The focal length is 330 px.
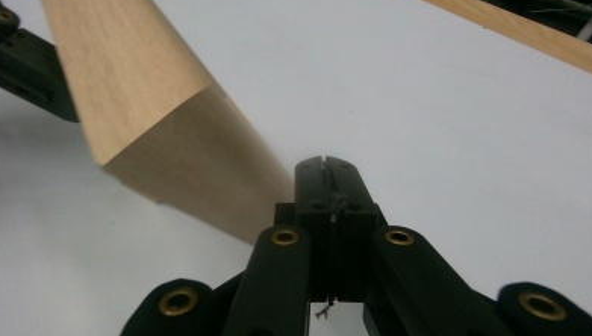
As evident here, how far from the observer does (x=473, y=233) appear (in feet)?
0.608

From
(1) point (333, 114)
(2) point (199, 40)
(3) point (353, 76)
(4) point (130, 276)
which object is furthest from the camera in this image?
(2) point (199, 40)

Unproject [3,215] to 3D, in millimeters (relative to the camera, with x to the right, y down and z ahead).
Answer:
(-166, 27, 182)

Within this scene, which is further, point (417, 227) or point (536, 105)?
point (536, 105)

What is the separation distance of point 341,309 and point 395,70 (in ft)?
0.655

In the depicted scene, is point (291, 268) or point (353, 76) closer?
point (291, 268)

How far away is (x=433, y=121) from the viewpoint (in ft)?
0.786

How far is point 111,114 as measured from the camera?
0.243ft

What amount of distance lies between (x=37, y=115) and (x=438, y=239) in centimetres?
27.9

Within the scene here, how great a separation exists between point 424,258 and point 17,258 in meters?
0.202

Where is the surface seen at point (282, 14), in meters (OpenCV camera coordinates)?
(-0.014, -0.152, 0.326)

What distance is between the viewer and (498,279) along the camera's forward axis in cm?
17.0

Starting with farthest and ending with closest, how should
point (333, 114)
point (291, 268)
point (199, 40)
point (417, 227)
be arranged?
point (199, 40), point (333, 114), point (417, 227), point (291, 268)

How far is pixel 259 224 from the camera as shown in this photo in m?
0.101

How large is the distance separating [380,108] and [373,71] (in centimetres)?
4.3

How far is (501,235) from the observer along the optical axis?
7.30 inches

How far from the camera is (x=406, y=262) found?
0.213ft

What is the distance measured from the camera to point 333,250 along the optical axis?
81mm

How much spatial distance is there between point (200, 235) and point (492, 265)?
6.18 inches

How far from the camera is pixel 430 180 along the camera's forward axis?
207mm

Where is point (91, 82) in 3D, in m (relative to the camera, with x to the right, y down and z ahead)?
(-0.051, -0.021, 0.081)

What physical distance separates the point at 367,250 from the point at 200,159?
0.047 metres

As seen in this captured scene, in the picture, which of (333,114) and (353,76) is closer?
(333,114)
